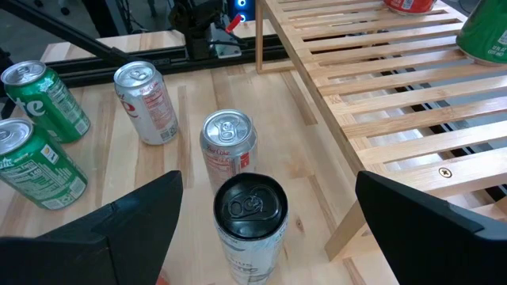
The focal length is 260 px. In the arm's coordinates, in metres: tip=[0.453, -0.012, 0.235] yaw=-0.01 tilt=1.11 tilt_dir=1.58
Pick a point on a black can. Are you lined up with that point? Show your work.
Black can: pixel (253, 218)
Where the gripper would land if it went straight down: below the image
Gap right in the image ≈ -0.014 m
Gap up in the image ≈ 0.023 m
Image right, in the arm's axes = (cos(yaw), sin(yaw)) = (cos(-0.01), sin(-0.01)) = (1.000, -0.010)
Image up, in the arm's axes = (-sin(yaw), cos(yaw)) = (0.010, 1.000)
Move = gap right × image right + gap up × image up = -0.014 × (1.000, -0.010) + 0.023 × (0.010, 1.000) = (-0.014, 0.023) m
Target = tip + move = (0.453, -0.012) + (-0.014, 0.023) = (0.439, 0.011) m
Distance to move = √((-0.014)² + 0.023²) = 0.027 m
Lined up (within 0.02 m)? 0.027 ≥ 0.02, so no
